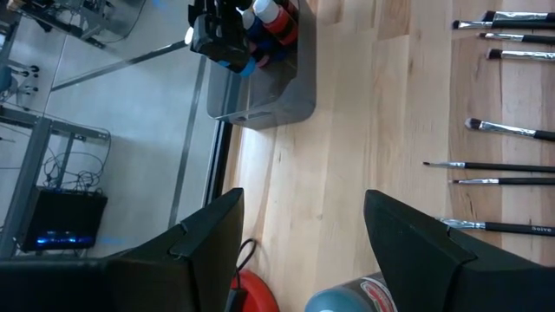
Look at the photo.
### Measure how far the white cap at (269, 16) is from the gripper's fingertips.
About 31.4 centimetres

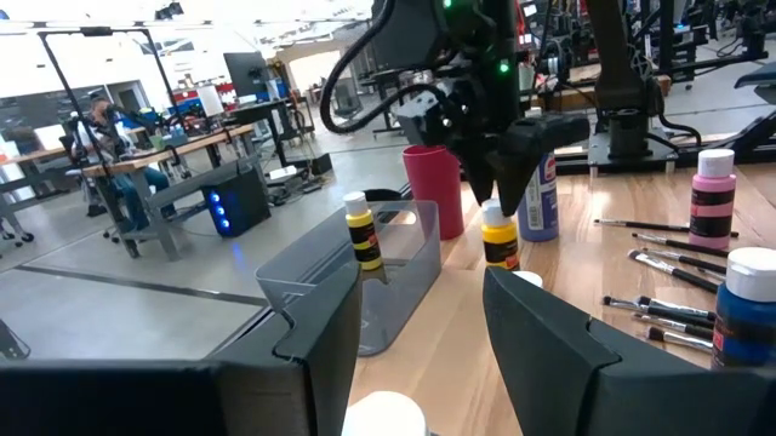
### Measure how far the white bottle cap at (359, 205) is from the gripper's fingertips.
About 25.4 centimetres

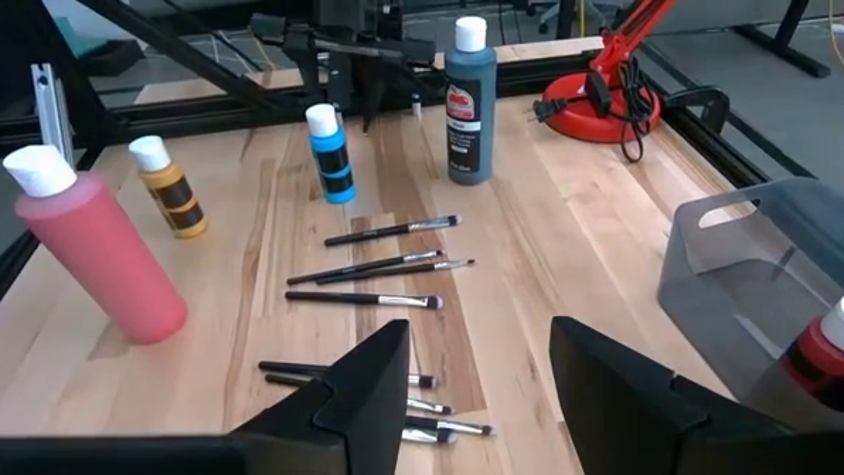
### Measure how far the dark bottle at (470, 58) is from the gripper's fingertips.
About 36.3 centimetres

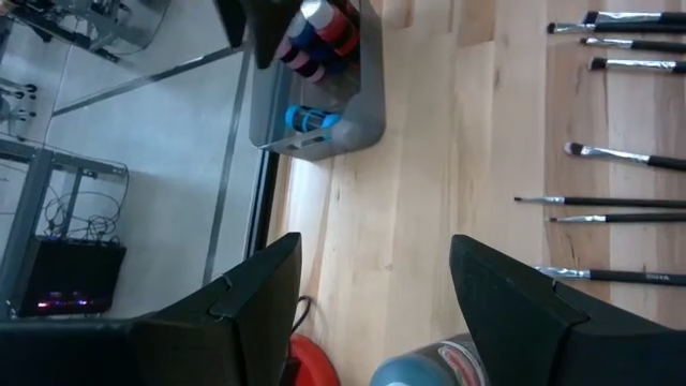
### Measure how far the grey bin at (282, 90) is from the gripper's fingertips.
About 38.8 centimetres

